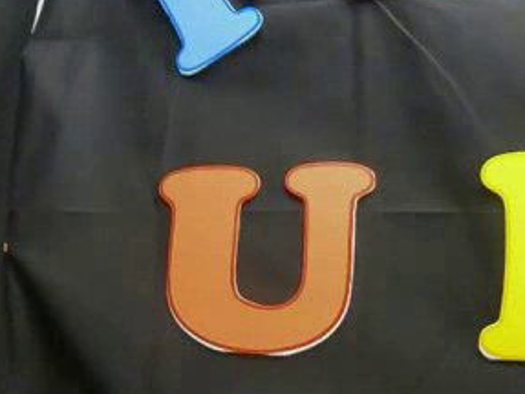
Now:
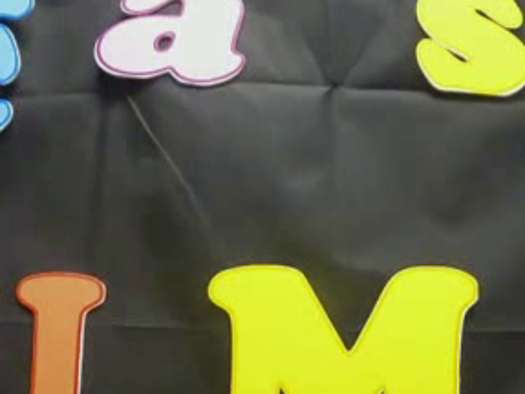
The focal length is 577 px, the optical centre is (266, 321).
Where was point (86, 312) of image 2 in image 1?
[358, 199]
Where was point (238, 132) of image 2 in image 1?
[492, 31]
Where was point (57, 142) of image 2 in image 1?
[312, 43]
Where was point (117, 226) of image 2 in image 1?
[383, 117]
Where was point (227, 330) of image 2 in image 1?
[501, 214]
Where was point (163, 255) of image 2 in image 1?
[433, 143]
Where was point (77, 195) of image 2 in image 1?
[341, 91]
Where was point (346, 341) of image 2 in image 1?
out of view
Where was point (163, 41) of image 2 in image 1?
out of view
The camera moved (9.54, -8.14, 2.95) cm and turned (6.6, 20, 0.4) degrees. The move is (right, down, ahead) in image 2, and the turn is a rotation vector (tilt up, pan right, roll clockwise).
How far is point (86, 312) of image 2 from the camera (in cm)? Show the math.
Match in image 1: (358, 199)
Lens distortion: too large to triangulate
Depth ≈ 73.9 cm
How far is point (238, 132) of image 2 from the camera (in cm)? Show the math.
Match in image 1: (492, 31)
Lens distortion: too large to triangulate
Depth ≈ 77.4 cm
